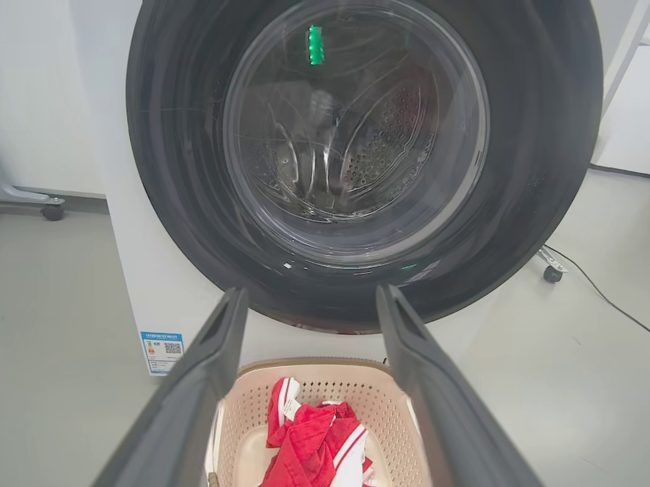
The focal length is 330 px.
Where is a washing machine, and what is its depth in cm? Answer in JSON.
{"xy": [344, 141], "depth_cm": 41.6}
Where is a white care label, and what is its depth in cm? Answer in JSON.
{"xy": [163, 343], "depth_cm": 52.5}
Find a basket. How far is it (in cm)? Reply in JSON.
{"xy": [353, 381], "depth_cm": 51.6}
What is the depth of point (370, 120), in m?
0.400
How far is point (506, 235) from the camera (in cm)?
37.0
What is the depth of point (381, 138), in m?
0.412
